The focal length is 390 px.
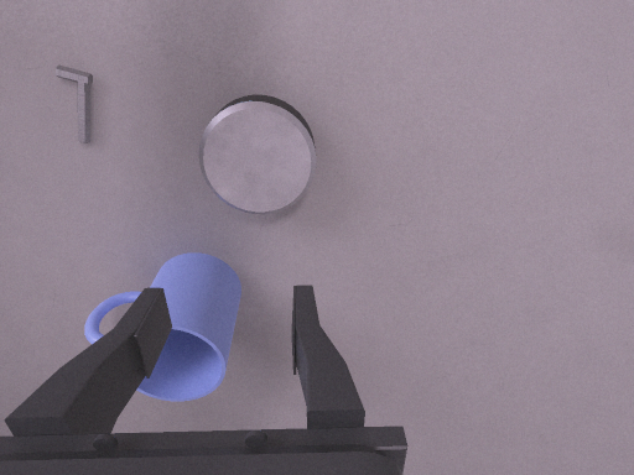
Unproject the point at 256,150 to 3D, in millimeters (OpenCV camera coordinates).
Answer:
(-42, -62, 272)

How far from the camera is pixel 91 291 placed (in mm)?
368

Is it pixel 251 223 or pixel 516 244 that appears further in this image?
pixel 516 244

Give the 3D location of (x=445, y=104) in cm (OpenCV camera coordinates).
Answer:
(9.9, -10.3, 29.7)

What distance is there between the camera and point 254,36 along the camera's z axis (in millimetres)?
268

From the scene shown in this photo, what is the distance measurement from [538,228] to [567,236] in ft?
0.108

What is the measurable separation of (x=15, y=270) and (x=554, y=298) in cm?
52.5

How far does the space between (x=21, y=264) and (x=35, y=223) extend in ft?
0.161

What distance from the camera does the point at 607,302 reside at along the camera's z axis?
1.328 ft

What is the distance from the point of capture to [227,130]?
10.42 inches

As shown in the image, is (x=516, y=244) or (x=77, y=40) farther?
(x=516, y=244)

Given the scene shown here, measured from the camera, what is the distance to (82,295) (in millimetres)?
370

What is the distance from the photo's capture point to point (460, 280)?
0.382 m

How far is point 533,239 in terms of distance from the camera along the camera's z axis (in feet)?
1.186

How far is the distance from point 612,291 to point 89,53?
515 millimetres

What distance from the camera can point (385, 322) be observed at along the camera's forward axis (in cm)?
40.5

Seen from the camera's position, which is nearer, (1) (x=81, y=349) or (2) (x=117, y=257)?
(2) (x=117, y=257)

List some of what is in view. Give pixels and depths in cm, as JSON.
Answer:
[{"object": "mug", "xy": [195, 311], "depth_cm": 28.9}, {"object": "can", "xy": [258, 155], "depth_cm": 27.4}, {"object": "hex key", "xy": [83, 98], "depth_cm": 27.6}]
